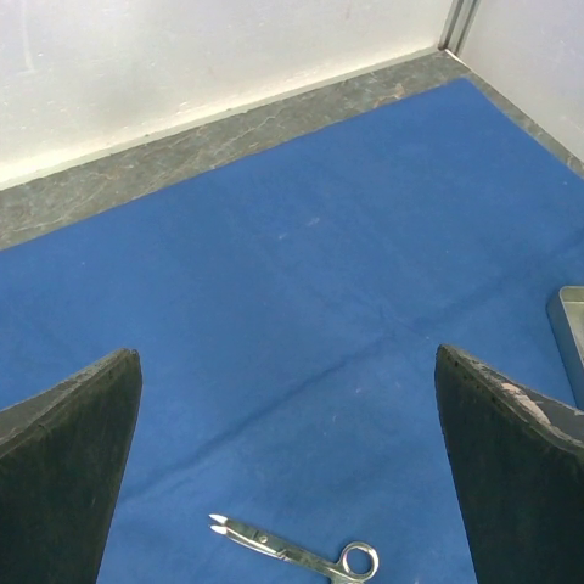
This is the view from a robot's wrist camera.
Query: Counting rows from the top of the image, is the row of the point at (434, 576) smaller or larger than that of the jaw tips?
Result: larger
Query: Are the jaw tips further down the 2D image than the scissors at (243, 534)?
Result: no
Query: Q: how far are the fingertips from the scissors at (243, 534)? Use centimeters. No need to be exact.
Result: 32
